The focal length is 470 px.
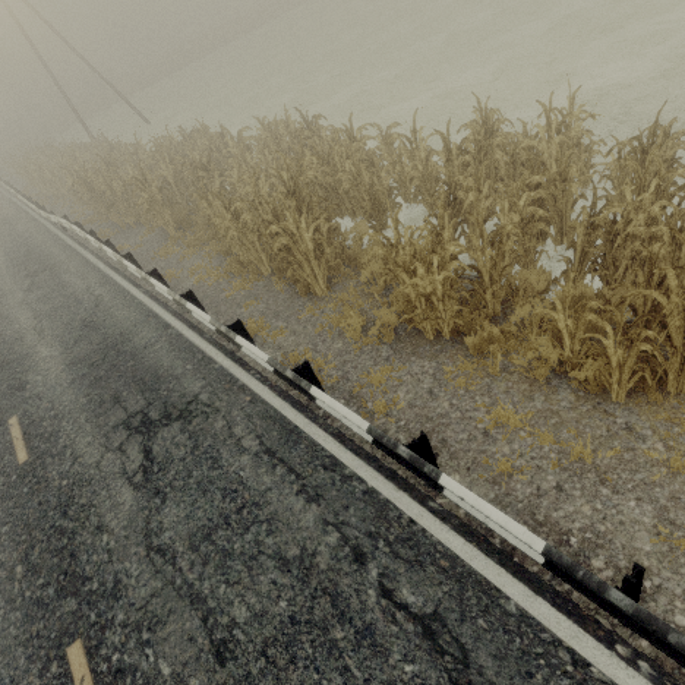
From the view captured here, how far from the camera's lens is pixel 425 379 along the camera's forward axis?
21.0ft

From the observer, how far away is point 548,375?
18.9 ft

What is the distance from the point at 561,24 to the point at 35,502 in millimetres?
21322

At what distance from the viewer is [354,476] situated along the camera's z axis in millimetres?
5386

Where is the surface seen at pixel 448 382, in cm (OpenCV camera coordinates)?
(139, 56, 622)

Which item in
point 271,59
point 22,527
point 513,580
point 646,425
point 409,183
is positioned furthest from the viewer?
point 271,59

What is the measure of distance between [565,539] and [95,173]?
18714 mm

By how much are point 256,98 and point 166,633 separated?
2937cm

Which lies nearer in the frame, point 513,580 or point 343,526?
point 513,580

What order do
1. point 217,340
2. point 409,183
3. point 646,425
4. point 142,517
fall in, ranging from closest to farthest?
point 646,425 < point 142,517 < point 217,340 < point 409,183

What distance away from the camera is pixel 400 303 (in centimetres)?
682

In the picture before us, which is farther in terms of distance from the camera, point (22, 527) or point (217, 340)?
point (217, 340)

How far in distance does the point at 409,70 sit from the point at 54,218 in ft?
50.1

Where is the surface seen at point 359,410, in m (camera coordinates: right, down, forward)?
(0.22, 0.96, 6.36)

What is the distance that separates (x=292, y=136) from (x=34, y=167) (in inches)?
709

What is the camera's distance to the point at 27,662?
4.82 m

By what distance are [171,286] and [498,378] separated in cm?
859

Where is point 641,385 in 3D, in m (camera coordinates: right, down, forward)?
(3.27, 0.50, 5.23)

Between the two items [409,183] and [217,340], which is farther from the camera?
[409,183]

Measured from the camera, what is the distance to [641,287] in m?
5.05

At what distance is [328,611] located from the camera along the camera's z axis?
4245mm
